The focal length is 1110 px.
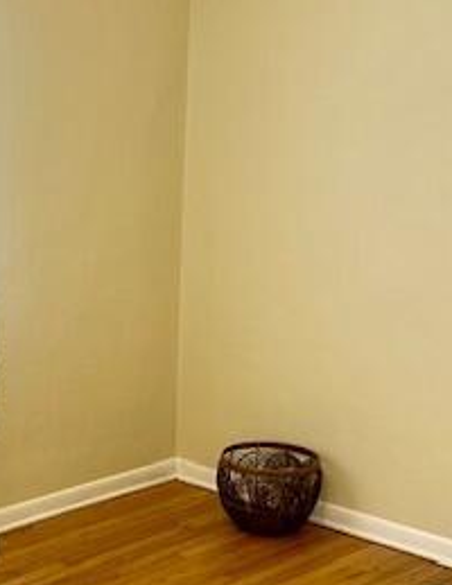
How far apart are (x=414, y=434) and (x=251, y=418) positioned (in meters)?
0.73

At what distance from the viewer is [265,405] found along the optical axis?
4178mm

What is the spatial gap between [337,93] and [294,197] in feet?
1.28

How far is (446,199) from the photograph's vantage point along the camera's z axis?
11.9ft

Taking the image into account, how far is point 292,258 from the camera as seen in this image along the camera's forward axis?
13.3ft

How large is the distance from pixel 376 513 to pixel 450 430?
1.44 ft

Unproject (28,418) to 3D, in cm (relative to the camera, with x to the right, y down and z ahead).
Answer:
(-70, 45, 387)

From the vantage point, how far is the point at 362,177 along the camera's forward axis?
3819 millimetres

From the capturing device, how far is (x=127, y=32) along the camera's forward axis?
4035 mm

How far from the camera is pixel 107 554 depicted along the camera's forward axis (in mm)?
3635

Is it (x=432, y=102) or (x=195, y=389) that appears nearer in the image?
(x=432, y=102)

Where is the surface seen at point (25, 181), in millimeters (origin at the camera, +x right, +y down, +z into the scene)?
(-672, -367, 3752)

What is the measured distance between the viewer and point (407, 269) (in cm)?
372

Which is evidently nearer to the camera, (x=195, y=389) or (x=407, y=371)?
(x=407, y=371)

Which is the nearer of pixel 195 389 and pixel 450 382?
pixel 450 382

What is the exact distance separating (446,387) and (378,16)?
1227 mm

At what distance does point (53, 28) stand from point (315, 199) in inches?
41.8

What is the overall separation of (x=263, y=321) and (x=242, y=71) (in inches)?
35.9

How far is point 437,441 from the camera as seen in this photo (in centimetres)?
369

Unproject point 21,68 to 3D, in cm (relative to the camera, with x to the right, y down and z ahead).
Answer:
(-67, -72, 369)

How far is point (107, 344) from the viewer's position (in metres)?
4.12
